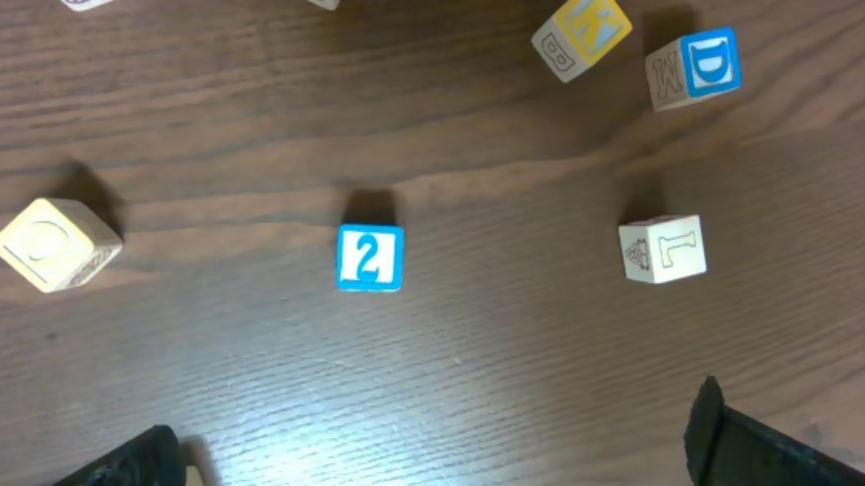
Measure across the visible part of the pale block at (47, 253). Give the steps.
Physical span ≈ 3.9 cm
Edges: (23, 277), (90, 211)
Span in the image = √((90 - 23)² + (277 - 211)²) = 94 px
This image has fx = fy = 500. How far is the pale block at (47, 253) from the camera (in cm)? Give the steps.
Depth = focal length × physical span / span in the image = 500 × 3.9 / 94 = 20.7 cm
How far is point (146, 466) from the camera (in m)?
0.079
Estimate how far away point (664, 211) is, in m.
0.283
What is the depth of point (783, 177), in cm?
29.3
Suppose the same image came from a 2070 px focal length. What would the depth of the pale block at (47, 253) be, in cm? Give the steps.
Depth = focal length × physical span / span in the image = 2070 × 3.9 / 94 = 85.9 cm
